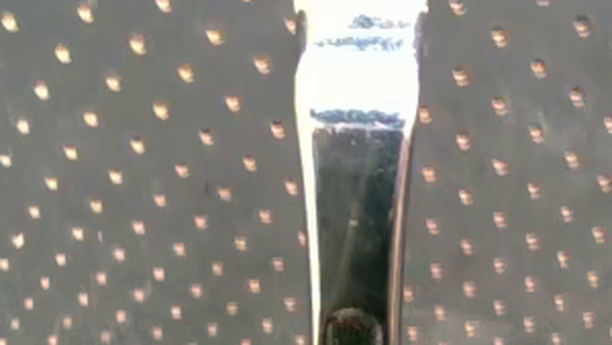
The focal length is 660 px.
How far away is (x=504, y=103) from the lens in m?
0.224

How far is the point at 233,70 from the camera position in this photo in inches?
8.79

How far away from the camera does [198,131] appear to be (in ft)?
0.786

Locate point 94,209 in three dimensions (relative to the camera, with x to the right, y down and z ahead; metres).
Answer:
(-0.083, 0.015, 0.266)

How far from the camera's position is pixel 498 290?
0.280 metres

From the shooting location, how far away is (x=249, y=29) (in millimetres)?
214

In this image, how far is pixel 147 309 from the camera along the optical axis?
0.301m

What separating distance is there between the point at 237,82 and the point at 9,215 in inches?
4.58

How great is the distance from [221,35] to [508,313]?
6.88 inches

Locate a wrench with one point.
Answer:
(355, 152)

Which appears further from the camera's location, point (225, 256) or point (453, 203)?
point (225, 256)

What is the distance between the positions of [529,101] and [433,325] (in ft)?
0.398

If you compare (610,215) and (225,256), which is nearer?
(610,215)

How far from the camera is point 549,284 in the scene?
277 mm

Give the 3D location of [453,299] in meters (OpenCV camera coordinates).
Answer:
(0.065, 0.055, 0.286)

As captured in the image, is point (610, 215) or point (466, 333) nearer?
point (610, 215)

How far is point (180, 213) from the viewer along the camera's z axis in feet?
0.867
